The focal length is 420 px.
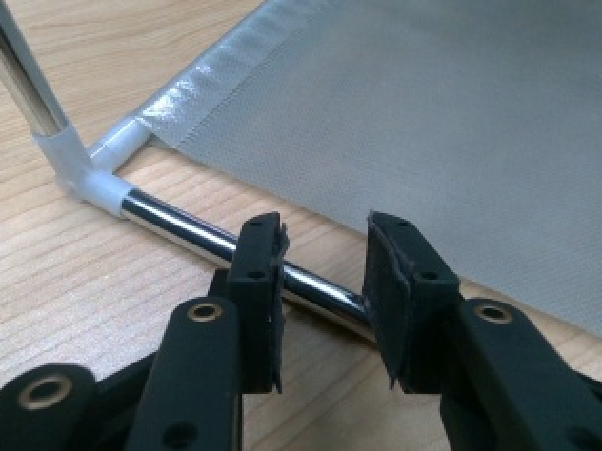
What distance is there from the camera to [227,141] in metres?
0.15

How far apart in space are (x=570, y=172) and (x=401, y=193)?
2.48 inches

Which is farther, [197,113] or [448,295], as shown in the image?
[197,113]

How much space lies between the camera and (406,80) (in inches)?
7.03

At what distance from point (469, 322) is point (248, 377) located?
0.04m

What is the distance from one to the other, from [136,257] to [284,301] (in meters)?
0.05

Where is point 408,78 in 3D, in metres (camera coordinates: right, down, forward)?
(0.046, -0.063, 0.179)

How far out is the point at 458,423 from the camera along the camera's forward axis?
2.74 inches

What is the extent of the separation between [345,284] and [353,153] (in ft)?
0.18

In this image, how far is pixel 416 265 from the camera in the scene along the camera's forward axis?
7.7cm

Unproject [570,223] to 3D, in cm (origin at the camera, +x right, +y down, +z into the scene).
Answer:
(8.7, -0.1, 13.7)

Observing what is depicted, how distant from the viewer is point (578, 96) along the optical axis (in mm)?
176

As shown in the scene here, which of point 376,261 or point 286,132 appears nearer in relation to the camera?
point 376,261

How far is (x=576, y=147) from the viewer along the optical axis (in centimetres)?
15.8

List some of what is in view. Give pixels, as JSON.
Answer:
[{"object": "white plastic joint", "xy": [84, 168]}]

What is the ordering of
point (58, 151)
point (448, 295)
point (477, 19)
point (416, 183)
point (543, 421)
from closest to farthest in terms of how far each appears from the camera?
point (543, 421)
point (448, 295)
point (58, 151)
point (416, 183)
point (477, 19)

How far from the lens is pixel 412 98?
17.2cm

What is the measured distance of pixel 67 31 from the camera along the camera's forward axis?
194 millimetres
